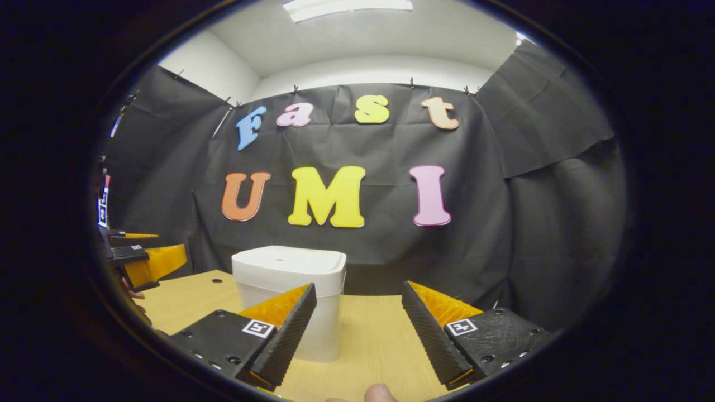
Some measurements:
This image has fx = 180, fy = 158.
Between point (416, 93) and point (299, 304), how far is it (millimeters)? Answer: 1189 millimeters
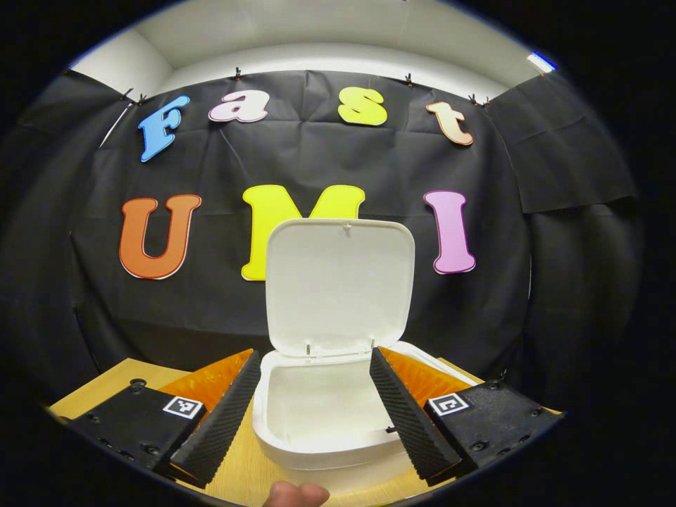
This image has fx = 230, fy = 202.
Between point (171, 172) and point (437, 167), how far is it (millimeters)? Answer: 859 millimeters
